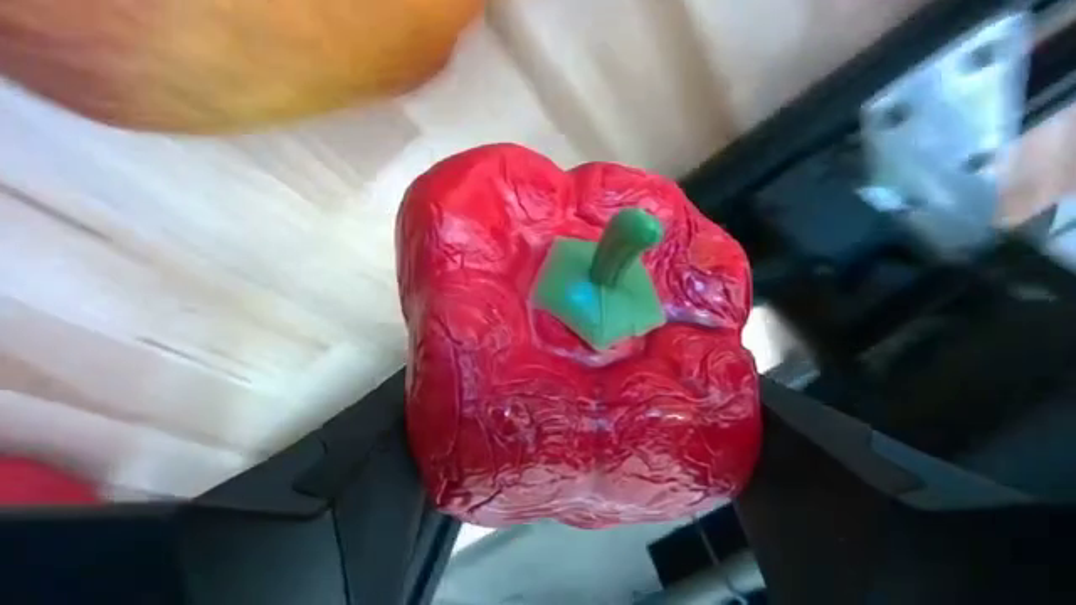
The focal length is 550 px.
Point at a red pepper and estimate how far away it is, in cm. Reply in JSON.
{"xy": [584, 419], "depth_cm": 7.7}
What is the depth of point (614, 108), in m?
0.183
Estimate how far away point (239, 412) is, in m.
0.240
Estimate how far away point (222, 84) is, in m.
0.086
